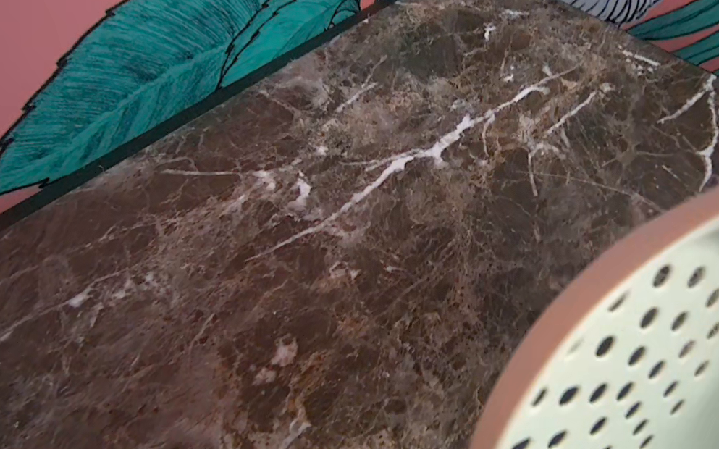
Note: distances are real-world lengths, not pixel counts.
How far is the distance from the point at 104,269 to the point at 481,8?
393 mm

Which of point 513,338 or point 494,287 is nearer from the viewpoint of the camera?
point 513,338

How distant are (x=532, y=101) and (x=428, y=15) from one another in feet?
0.473

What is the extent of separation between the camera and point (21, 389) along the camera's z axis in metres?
0.267

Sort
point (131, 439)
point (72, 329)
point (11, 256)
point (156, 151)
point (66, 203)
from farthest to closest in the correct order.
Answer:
point (156, 151)
point (66, 203)
point (11, 256)
point (72, 329)
point (131, 439)

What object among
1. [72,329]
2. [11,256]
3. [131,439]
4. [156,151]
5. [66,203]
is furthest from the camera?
[156,151]

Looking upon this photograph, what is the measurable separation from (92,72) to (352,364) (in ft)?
0.820

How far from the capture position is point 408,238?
31.3cm

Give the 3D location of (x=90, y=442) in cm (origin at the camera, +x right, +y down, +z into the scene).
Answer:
(-11.5, 9.2, 24.9)

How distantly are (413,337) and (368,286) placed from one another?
0.133ft

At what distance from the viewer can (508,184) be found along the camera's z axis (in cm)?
33.9

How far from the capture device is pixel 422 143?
367 mm

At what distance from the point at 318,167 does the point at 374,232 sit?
2.58 inches

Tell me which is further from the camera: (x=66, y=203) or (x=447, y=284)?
(x=66, y=203)

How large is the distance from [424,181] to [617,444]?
256 millimetres

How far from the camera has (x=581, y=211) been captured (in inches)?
12.69

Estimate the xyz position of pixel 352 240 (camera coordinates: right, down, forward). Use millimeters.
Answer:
(-2, 10, 313)

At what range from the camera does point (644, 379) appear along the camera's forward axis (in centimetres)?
9.0

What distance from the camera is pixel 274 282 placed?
29.7 centimetres

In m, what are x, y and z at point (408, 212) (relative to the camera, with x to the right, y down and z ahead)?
(0.034, -0.007, 0.326)

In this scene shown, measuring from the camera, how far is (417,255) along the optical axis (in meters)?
0.304

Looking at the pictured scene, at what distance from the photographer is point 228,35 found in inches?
16.77
